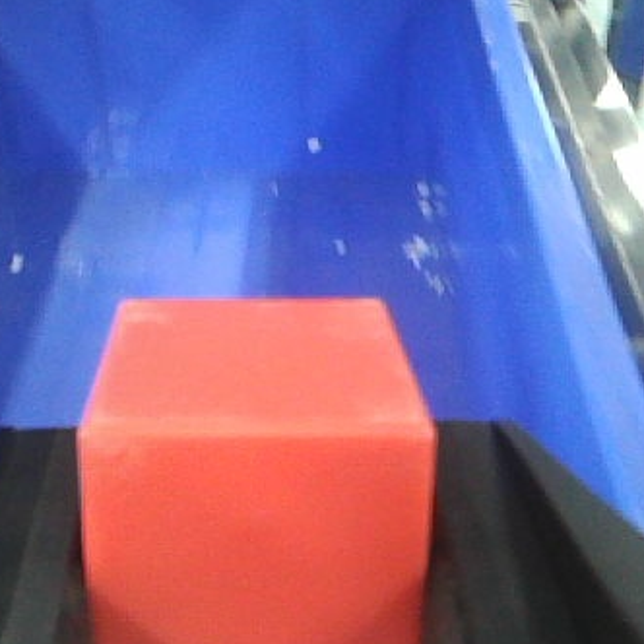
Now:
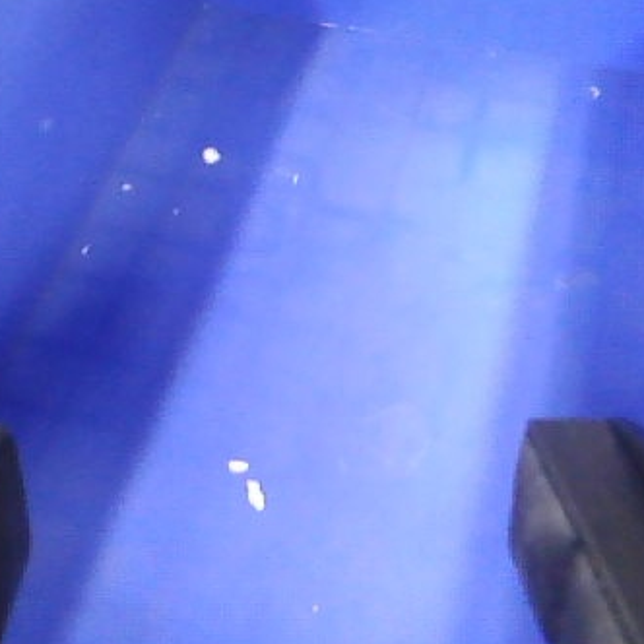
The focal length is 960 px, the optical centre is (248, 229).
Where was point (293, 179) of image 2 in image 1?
[79, 266]
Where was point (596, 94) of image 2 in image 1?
[275, 189]
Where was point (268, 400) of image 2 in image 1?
[78, 399]
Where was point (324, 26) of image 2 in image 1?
[88, 172]
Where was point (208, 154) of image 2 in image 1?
[15, 259]
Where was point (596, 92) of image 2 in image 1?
[275, 188]
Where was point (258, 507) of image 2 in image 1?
hidden
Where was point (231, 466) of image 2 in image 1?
hidden
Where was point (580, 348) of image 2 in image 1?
hidden
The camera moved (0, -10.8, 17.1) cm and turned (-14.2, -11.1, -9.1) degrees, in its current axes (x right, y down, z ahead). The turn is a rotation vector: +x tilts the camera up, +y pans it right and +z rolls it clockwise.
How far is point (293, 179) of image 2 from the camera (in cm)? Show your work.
Same point in image 1: (79, 266)
Lens distortion: small
Without the rotation = (79, 266) rotated by (14.2, 11.1, 9.1) degrees = (281, 14)
Shift in y = 14 - 179 = -165 px
Pixels from centre = 14 - 229 = -215 px
Depth = (focal length * move down - pixels from centre * move ahead) / shift = (960 * (-10.8) - (-215) * 17.1) / (-165) = (-10368 - (-3676.5)) / (-165) = -6691.5 / (-165) = 40.6 cm
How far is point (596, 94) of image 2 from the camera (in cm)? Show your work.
Same point in image 1: (275, 189)
Lens distortion: small
Without the rotation = (275, 189) rotated by (14.2, 11.1, 9.1) degrees = (496, -40)
Shift in y = -40 - 94 = -134 px
Pixels from centre = -40 - 229 = -269 px
Depth = (focal length * move down - pixels from centre * move ahead) / shift = (960 * (-10.8) - (-269) * 17.1) / (-134) = (-10368 - (-4599.9)) / (-134) = -5768.1 / (-134) = 43.0 cm
